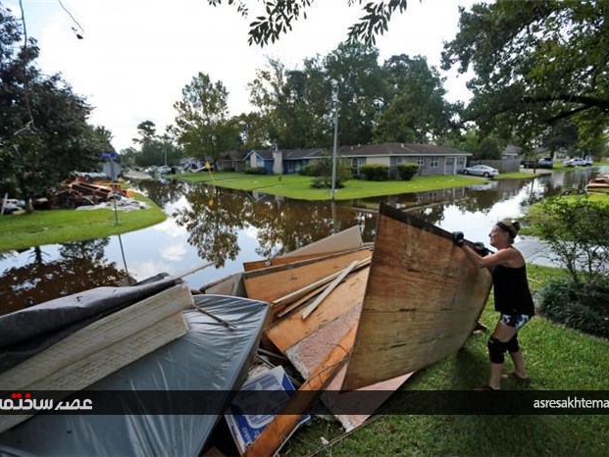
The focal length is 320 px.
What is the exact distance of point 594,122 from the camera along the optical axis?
934 cm

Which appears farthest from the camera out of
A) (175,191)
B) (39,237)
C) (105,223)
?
(175,191)

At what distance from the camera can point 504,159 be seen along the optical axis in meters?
40.3

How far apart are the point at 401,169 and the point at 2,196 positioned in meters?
27.6

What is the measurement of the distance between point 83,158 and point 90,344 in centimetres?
1722

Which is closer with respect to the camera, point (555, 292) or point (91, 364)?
point (91, 364)

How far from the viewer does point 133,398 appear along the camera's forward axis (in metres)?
2.33

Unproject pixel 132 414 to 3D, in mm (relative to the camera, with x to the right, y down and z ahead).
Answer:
(-1174, 1275, 2252)

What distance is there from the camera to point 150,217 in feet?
49.5

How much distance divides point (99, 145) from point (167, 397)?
730 inches

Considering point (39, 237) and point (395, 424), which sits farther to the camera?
point (39, 237)

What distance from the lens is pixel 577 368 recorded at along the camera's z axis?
3307mm

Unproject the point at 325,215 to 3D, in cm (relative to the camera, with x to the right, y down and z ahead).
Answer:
(97, -61, 1472)

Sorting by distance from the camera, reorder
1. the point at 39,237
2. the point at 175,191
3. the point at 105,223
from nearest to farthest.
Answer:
the point at 39,237 < the point at 105,223 < the point at 175,191

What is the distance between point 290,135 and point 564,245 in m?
44.2

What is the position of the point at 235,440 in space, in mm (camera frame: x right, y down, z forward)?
(-552, 1722, 2632)

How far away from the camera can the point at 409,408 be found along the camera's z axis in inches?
118

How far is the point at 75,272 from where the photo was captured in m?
8.34

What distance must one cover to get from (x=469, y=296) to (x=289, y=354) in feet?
6.35

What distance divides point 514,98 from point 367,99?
1377 inches

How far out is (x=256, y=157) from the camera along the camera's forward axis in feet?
158

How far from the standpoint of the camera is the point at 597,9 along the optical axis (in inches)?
100
